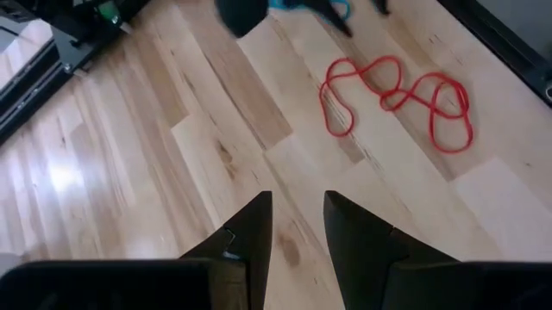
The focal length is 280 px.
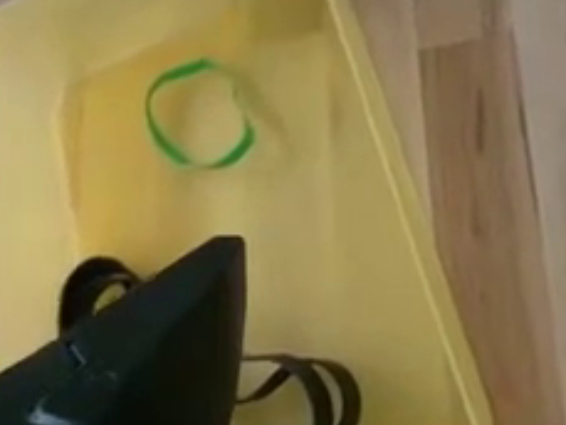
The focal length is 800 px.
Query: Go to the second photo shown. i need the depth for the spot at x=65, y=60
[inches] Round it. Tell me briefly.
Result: Roughly 16 inches.
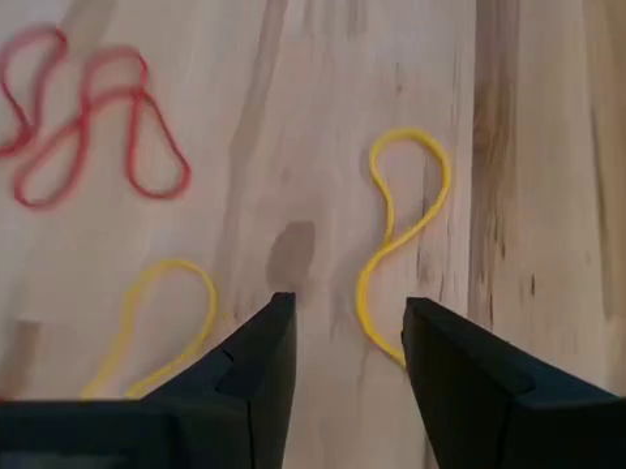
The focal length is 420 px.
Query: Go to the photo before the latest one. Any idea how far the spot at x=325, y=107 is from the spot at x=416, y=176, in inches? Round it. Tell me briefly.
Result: Roughly 2 inches in a straight line.
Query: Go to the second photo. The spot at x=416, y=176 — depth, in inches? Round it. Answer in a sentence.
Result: It's roughly 14 inches from the lens.
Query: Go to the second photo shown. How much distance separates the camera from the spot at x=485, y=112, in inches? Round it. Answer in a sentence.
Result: The spot at x=485, y=112 sits about 13 inches away.
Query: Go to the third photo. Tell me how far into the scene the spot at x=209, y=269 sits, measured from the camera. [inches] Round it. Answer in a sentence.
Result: I'd estimate 7 inches.
